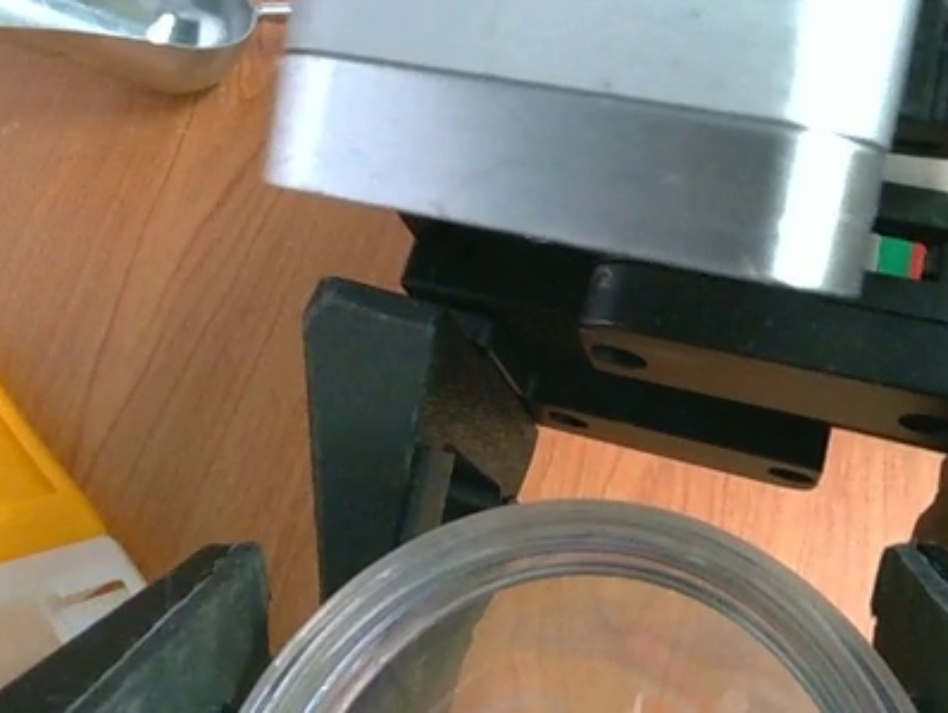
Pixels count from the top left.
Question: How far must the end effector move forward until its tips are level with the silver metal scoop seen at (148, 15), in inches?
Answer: 11.8 in

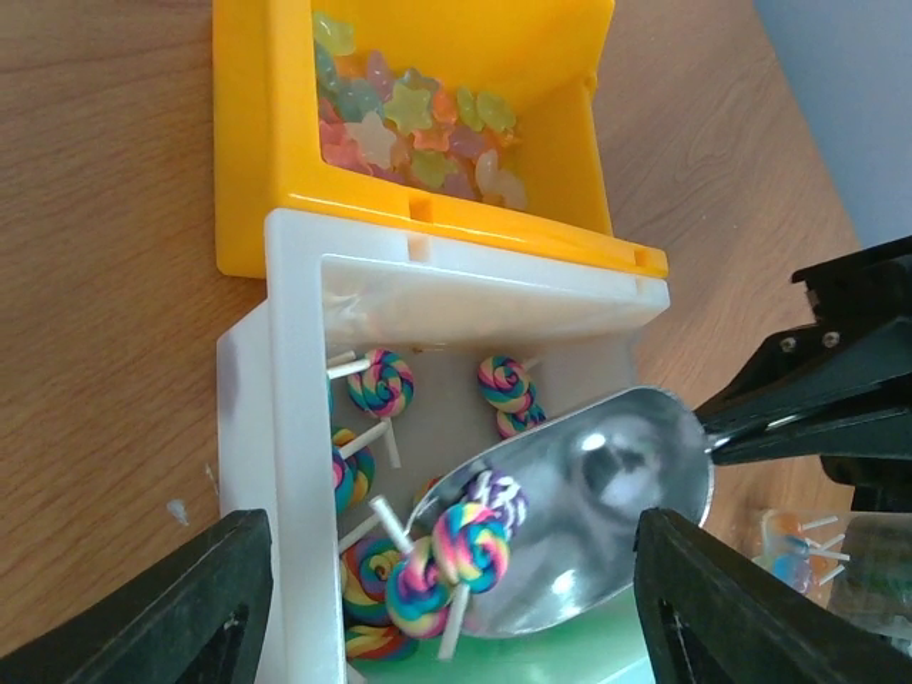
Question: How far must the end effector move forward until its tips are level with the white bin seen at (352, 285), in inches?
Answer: 2.2 in

